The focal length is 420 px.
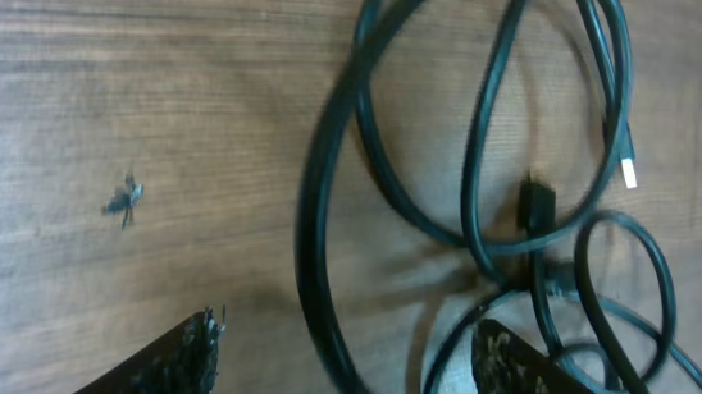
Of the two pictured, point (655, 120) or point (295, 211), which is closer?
point (295, 211)

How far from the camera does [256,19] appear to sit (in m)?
0.121

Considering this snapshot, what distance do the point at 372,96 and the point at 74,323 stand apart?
10.8 cm

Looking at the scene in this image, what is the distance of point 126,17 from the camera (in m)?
0.105

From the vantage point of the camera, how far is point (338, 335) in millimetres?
141

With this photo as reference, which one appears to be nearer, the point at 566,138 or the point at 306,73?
the point at 306,73

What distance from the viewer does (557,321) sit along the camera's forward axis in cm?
19.7

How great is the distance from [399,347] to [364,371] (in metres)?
0.016

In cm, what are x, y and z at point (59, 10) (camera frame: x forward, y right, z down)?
(9.9, -7.0, -4.5)

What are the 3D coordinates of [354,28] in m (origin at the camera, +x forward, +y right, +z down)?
(0.137, 0.001, -0.056)

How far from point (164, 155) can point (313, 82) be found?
50 millimetres

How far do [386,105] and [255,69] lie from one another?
1.83 inches

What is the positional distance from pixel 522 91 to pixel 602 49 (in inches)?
1.93

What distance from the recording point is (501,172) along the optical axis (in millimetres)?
173

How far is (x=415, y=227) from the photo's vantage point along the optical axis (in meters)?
0.154

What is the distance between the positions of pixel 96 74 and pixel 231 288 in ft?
0.221

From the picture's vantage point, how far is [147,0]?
0.107 meters

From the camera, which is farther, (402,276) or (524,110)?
(524,110)

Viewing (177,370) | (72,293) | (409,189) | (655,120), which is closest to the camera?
(177,370)

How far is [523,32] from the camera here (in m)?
0.174

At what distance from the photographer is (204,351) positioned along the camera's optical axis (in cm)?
8.8

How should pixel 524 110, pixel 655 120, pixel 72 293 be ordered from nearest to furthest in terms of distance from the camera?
1. pixel 72 293
2. pixel 524 110
3. pixel 655 120

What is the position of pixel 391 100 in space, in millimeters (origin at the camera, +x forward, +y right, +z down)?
(145, 14, -34)
